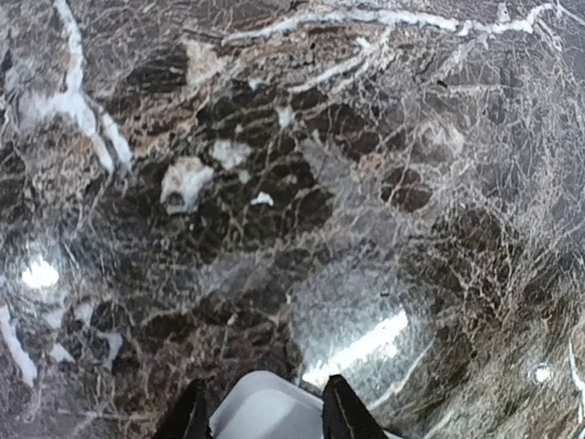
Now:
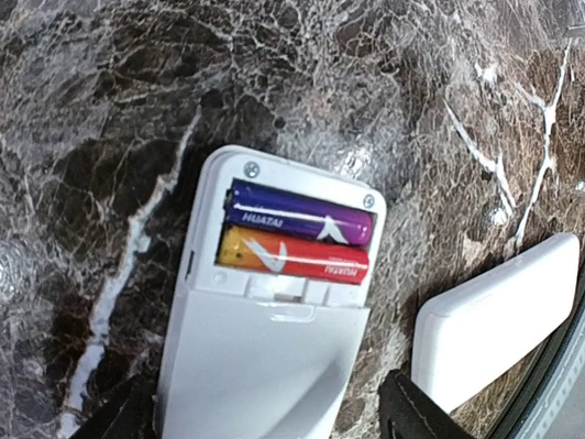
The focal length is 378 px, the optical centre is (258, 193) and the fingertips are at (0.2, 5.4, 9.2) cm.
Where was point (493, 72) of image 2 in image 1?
out of view
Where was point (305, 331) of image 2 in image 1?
out of view
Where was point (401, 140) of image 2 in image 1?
[535, 368]
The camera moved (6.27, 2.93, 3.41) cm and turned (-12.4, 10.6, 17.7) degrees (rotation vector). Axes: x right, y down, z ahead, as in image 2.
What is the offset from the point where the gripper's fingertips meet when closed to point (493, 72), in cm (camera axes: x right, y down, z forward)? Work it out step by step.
Match in image 1: out of view, so can't triangulate
Depth by eye ≈ 14.4 cm
Right of the camera ≈ 10.8 cm
Down from the camera ≈ -5.6 cm
From the fingertips = (right, down, depth) - fingertips = (10.8, -5.6, 14.4) - (0.2, 5.4, 9.2) = (10.6, -11.0, 5.2) cm
Between the fingers? no
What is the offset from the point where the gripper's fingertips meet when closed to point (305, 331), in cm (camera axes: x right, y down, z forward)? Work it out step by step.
Match in image 1: out of view, so can't triangulate
Depth by eye ≈ 9.5 cm
Right of the camera = (x - centre x) × depth / focal length = (305 - 258) × 9.5 / 378 = 1.2 cm
Down from the camera = (y - centre y) × depth / focal length = (331 - 193) × 9.5 / 378 = 3.5 cm
From the fingertips = (right, down, depth) - fingertips = (1.2, 3.5, 9.5) - (0.2, 5.4, 9.2) = (1.0, -1.9, 0.3) cm
Between the fingers? maybe
